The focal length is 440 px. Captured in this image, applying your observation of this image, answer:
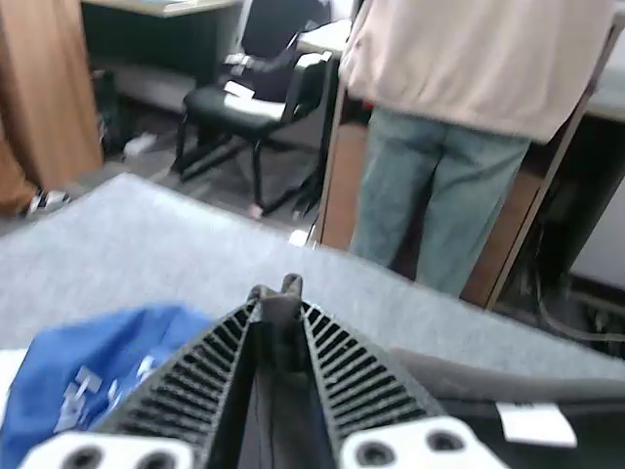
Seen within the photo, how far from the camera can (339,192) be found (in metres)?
1.190

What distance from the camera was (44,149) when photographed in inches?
69.44

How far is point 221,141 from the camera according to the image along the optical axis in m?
2.241

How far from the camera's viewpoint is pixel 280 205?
2.011 metres

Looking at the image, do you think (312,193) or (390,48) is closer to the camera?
(390,48)

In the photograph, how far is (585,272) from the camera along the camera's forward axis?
168.0 cm

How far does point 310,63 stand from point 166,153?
1.052 m

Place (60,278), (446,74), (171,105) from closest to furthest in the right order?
(60,278), (446,74), (171,105)

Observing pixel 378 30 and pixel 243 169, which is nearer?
pixel 378 30

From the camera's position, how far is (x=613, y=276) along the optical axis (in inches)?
64.52

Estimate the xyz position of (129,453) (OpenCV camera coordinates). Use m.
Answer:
(-0.027, 0.035, 0.070)

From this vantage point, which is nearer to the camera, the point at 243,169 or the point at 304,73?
the point at 304,73

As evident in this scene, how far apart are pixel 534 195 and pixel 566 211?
0.829 metres

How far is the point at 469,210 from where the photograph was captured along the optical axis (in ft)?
3.043

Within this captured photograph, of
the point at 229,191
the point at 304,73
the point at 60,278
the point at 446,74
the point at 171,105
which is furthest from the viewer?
the point at 171,105

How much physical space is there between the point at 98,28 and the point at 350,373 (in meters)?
2.565

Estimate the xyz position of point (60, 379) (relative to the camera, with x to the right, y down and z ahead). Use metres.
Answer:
(-0.162, 0.100, 0.299)

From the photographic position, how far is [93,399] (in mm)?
304

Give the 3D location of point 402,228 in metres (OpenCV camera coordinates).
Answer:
(0.234, -0.005, 1.034)

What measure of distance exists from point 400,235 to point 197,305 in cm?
69.9

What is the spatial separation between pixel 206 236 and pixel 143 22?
6.468 ft

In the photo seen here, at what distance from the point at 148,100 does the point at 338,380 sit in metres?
2.489

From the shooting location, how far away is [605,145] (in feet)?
4.998
